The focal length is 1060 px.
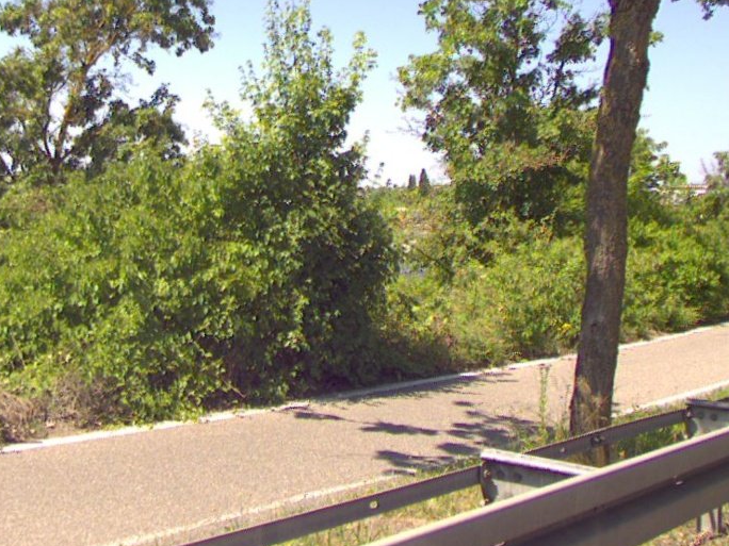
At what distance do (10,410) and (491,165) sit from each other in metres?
12.8

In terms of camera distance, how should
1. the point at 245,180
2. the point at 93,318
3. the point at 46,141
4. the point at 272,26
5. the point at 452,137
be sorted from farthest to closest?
1. the point at 452,137
2. the point at 46,141
3. the point at 272,26
4. the point at 245,180
5. the point at 93,318

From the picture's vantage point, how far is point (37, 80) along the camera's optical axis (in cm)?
1431

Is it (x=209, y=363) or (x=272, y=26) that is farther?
(x=272, y=26)

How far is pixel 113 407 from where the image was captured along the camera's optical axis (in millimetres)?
7197

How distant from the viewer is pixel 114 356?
283 inches

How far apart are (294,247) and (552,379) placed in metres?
2.66

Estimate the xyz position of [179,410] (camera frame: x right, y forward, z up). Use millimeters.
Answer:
(-1297, 7398, -936)

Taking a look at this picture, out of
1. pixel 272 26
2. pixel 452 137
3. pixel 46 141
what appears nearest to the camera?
pixel 272 26

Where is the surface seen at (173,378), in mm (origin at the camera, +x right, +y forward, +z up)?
(-1408, 7773, -760)

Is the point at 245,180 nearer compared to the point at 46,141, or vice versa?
the point at 245,180

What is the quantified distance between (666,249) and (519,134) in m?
2.85

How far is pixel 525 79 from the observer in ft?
61.8

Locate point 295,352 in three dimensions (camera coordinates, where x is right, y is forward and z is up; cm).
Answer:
(-61, 936, -67)

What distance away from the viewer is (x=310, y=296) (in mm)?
8711

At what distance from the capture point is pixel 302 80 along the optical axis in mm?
9696

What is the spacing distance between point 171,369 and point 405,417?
176 cm

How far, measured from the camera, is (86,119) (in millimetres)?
16336

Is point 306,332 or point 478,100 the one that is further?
point 478,100

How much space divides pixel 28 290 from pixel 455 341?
4.64 meters

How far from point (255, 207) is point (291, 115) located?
823 millimetres

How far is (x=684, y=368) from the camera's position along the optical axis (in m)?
12.2

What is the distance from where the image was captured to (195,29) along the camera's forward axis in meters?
14.8
